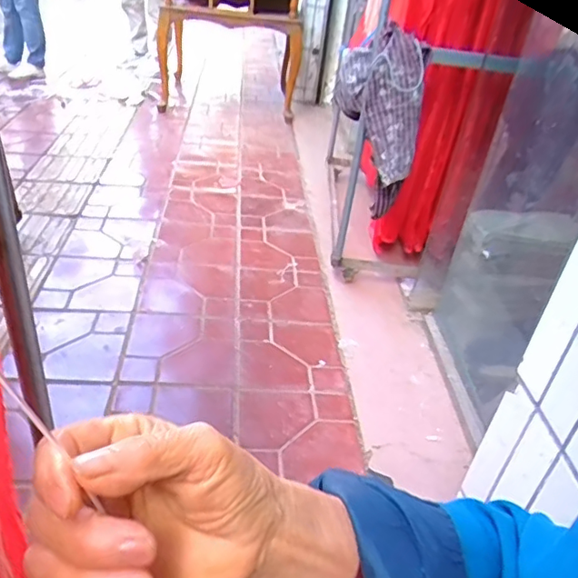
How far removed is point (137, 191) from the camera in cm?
256.8

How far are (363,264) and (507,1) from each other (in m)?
0.879

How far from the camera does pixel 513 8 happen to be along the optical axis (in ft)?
5.241

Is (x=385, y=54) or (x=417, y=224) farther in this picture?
(x=417, y=224)

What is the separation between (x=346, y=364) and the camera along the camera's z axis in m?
1.592

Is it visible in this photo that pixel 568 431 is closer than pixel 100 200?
Yes

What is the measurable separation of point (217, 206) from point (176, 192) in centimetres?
22.6

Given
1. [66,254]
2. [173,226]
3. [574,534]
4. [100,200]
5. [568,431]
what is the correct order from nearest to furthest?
[574,534]
[568,431]
[66,254]
[173,226]
[100,200]

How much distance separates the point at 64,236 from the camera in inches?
81.75

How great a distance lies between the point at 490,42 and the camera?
1694mm

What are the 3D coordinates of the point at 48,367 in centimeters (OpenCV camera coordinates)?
(-63.2, 20.7, 147.0)

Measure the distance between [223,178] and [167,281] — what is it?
93.1 centimetres

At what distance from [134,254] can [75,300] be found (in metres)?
0.320

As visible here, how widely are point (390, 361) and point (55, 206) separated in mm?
1551

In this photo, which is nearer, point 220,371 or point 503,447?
point 503,447

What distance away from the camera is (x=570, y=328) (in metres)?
0.663

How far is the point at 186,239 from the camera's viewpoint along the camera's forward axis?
217.7 cm

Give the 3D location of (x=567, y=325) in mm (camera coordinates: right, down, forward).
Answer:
(330, 44, 663)

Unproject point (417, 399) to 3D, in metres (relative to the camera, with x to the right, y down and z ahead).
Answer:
(0.348, 0.299, 1.513)

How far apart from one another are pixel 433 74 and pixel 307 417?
3.838 ft

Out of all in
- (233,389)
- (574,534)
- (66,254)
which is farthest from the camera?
(66,254)

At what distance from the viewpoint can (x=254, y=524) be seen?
247mm

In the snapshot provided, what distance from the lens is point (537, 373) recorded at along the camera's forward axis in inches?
28.44
